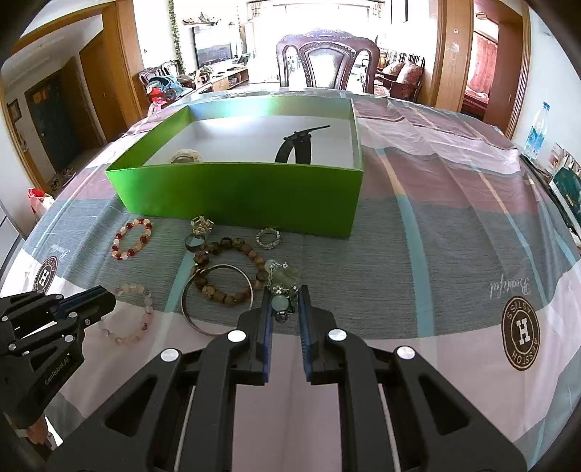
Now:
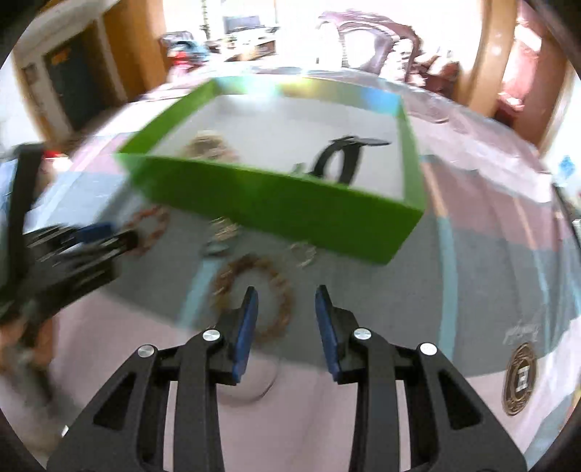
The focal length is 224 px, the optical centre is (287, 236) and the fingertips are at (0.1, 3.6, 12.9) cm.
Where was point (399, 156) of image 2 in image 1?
[351, 145]
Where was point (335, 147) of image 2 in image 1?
[290, 144]
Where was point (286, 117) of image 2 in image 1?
[254, 135]
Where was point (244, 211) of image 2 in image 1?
[216, 206]
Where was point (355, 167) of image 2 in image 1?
[310, 157]
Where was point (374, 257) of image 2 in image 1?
[336, 232]
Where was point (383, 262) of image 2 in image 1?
[345, 236]
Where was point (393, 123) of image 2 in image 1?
[346, 123]
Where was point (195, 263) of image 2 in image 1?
[177, 259]
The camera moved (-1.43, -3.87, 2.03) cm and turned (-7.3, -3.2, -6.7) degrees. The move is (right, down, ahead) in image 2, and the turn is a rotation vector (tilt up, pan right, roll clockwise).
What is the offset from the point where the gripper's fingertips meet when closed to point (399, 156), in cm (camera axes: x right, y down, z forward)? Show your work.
In image 1: (351, 145)
Lens distortion: too large to triangulate
Estimated depth ≈ 22.6 cm
Right of the camera ≈ 13.1 cm
Down from the camera ≈ -9.3 cm
From the fingertips = (right, down, depth) - fingertips = (13.1, -9.3, 22.6) - (0.1, 3.6, 12.9) = (13.0, -12.9, 9.7) cm
If I closed now, would that point be between the fingertips? no
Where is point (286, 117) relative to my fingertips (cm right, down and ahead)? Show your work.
In image 1: (254, 135)
Lens distortion: too large to triangulate
Estimated depth ≈ 29.1 cm
Right of the camera ≈ -0.1 cm
Down from the camera ≈ -17.1 cm
From the fingertips = (right, down, depth) - fingertips = (-0.1, -17.1, 29.1) - (0.1, 3.6, 12.9) = (-0.2, -20.7, 16.2) cm
If I closed now, would that point be between the fingertips? no
